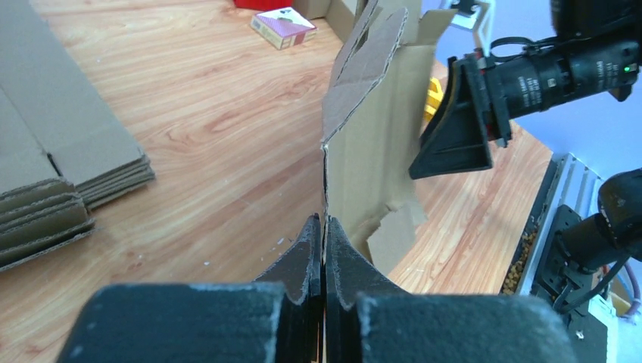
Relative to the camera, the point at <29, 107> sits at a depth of 27.4 cm.
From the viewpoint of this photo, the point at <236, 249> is 29.4 cm away.
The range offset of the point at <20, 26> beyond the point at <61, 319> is 8.8 cm.
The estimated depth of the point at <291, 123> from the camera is 41.8 cm.
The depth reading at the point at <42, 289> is 22.5 cm.
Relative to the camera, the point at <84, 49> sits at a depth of 36.2 cm.
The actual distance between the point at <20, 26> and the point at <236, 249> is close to 29.5 cm.
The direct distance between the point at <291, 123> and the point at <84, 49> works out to 24.5 cm.
